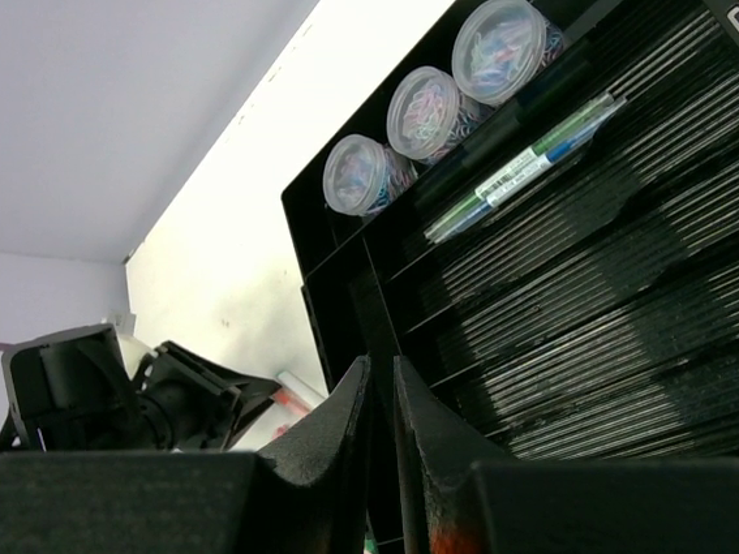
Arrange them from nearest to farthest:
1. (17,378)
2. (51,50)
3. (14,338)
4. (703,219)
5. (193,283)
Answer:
1. (703,219)
2. (17,378)
3. (51,50)
4. (193,283)
5. (14,338)

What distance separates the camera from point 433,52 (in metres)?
0.363

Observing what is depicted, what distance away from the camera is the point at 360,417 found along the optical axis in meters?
0.108

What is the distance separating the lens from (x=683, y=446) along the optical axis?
0.252 m

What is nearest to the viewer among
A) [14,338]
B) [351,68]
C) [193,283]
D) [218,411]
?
[218,411]

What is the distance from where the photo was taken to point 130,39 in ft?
1.841

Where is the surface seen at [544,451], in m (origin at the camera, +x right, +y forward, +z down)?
(0.108, 0.308, 0.108)

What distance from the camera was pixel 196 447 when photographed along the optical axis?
1.463 ft

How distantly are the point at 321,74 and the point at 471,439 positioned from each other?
19.69 inches

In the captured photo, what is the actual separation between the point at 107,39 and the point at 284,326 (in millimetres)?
356

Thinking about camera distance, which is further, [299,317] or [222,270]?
[222,270]

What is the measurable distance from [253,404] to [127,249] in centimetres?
57.0

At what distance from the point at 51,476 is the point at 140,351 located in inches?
18.78

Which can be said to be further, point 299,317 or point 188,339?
point 188,339

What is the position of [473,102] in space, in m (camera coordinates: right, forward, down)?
(0.068, 0.335, -0.113)

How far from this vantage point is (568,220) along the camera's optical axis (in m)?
0.309

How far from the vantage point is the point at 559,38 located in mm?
303

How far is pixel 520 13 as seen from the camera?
293mm

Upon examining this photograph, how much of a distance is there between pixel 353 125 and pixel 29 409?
0.302 metres

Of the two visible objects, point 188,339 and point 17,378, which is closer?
point 17,378

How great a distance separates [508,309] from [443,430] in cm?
25.7

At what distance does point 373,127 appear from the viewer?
1.353 ft

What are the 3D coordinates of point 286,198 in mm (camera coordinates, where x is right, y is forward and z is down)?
(-74, 464, -70)
